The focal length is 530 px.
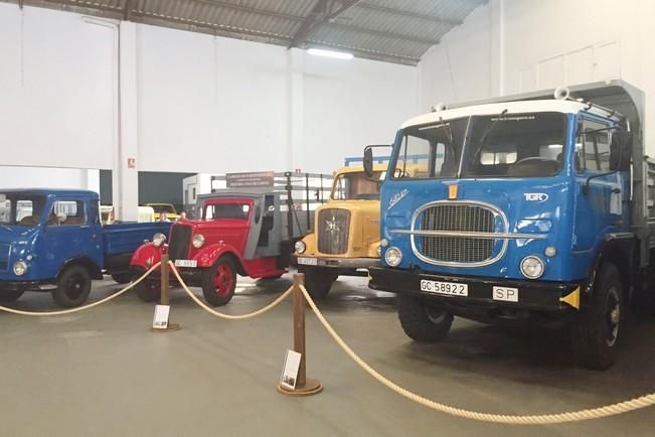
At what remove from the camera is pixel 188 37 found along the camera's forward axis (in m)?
14.2

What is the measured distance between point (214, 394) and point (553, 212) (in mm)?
2927

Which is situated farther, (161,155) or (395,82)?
(395,82)

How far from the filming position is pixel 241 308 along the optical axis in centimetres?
752

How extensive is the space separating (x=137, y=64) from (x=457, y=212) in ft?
38.1

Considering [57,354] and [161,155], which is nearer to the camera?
[57,354]

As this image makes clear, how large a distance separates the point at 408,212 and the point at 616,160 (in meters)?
1.81

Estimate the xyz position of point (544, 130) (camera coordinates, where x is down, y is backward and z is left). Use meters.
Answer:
(-0.74, -4.45, -1.83)

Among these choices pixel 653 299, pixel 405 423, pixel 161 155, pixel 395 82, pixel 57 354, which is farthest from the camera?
pixel 395 82

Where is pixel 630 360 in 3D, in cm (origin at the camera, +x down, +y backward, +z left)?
(129, -480, -275)

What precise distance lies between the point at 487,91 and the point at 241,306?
10.0 meters

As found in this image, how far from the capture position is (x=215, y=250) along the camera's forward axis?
765 centimetres

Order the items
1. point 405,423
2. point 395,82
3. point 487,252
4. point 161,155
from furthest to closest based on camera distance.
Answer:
point 395,82
point 161,155
point 487,252
point 405,423

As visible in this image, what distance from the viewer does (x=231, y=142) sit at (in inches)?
588

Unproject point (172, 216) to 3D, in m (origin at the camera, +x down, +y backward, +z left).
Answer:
(-0.04, -15.72, 4.60)

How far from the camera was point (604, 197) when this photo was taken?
4488 mm

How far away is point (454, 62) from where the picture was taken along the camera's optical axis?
15906 mm

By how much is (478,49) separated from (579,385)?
41.1 ft

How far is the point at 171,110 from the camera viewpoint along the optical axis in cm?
1404

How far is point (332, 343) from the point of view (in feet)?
18.0

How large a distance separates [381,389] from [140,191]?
13408mm

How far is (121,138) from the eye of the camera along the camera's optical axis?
1332cm

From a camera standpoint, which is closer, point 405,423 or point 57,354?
point 405,423
